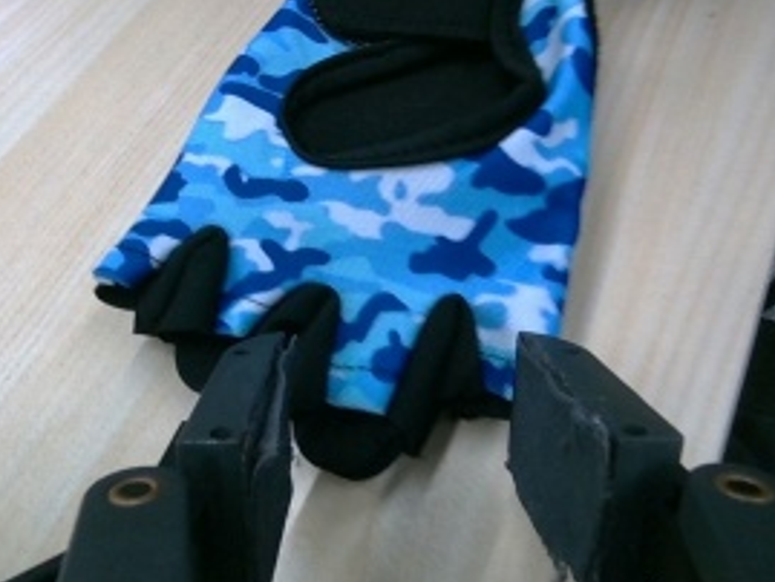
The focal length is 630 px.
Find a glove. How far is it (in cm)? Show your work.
Pixel: (355, 223)
Opposite edges: (224, 81), (559, 305)
Span in pixels = √((559 − 224)² + (305 − 81)²) = 403 px
Physical span ≈ 8.7 cm
Depth = focal length × physical span ÷ span in pixels = 630 × 8.7 ÷ 403 = 13.6 cm
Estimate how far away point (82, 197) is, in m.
0.164
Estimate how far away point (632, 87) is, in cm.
16.0
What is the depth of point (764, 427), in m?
0.226
